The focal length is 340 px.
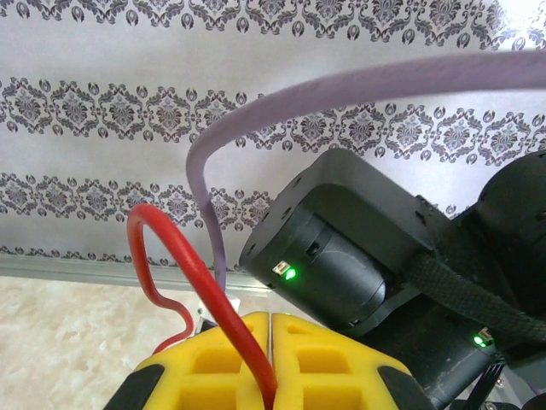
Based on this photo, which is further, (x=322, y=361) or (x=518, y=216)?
(x=518, y=216)

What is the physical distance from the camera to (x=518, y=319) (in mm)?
113

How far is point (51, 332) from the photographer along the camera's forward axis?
37.9cm

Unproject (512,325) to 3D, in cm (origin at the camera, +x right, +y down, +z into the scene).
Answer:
(8.5, 4.0, 11.5)

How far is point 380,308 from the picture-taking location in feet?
0.456

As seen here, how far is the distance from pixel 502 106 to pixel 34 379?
0.589 meters

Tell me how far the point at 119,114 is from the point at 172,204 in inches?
5.48

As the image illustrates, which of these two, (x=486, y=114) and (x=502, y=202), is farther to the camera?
(x=486, y=114)

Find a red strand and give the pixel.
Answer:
(200,273)

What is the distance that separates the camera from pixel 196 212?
0.488m

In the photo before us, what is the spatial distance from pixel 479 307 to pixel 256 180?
0.357 metres

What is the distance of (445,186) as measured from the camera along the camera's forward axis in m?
0.448

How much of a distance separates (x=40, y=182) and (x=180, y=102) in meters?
0.246

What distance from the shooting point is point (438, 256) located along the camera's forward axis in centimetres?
12.6

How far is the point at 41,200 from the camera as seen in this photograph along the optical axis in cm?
48.9

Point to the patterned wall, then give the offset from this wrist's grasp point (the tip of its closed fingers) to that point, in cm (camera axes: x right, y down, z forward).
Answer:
(85,102), offset (-22.4, -16.3, 31.5)

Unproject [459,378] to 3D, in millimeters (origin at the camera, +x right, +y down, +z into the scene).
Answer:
(82, 72, 141)

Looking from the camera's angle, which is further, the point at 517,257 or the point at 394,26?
the point at 394,26

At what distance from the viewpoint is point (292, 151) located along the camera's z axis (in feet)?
1.418
